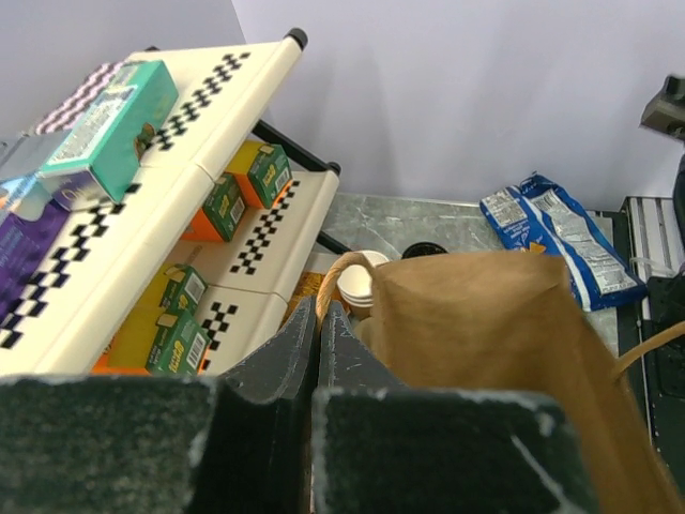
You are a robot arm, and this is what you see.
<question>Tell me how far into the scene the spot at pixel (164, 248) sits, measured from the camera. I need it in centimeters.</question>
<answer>The depth is 32.2cm.</answer>
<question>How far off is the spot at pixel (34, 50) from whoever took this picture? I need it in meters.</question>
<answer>About 0.450m from the camera.</answer>
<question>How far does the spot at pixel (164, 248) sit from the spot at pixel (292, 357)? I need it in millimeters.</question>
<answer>About 265mm.</answer>
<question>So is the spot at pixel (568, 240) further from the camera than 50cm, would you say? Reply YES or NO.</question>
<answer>YES</answer>
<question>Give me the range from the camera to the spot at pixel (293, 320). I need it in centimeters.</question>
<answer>Approximately 11.8cm.</answer>
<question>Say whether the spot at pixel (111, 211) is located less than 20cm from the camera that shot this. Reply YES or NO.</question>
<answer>NO</answer>
